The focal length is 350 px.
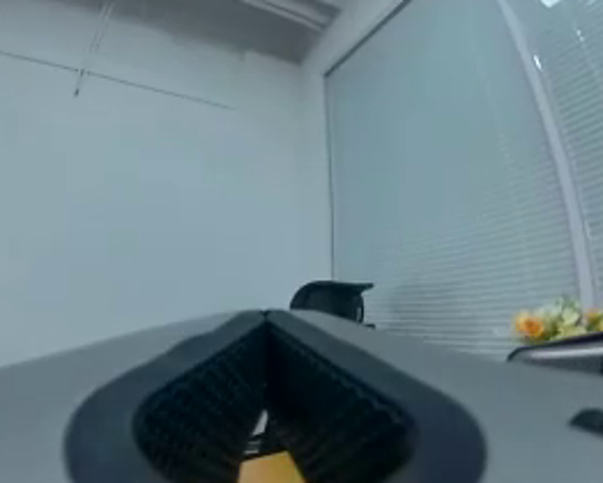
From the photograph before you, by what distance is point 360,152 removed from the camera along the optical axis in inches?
63.26

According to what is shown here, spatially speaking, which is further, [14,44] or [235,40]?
[235,40]

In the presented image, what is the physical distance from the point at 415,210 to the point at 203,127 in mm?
1178

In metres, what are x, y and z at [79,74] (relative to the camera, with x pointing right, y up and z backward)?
(-1.154, 0.813, -1.431)

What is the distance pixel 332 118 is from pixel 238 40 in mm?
873

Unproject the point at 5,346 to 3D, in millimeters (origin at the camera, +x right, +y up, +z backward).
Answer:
(-1201, -518, -1200)

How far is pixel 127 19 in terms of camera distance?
5.217 feet

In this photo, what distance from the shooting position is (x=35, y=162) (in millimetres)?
1313

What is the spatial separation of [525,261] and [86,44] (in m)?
2.183

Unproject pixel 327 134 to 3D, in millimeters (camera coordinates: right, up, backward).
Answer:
(152, 575, -1832)

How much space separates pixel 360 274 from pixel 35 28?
6.902 ft

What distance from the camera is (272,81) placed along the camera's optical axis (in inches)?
80.36

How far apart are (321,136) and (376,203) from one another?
60.0 cm

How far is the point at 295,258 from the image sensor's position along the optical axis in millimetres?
1937

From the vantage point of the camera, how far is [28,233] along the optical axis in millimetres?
1285

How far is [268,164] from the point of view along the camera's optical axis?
1931 millimetres

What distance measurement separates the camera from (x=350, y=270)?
1.623m

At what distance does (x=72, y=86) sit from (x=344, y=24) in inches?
61.21

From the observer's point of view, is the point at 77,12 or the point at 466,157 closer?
the point at 466,157

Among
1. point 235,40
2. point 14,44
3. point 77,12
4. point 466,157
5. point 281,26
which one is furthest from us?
point 281,26

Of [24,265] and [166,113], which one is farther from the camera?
[166,113]

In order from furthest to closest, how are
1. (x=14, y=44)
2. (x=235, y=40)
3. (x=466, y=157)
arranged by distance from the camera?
(x=235, y=40) → (x=14, y=44) → (x=466, y=157)

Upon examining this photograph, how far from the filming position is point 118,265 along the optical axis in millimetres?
1484
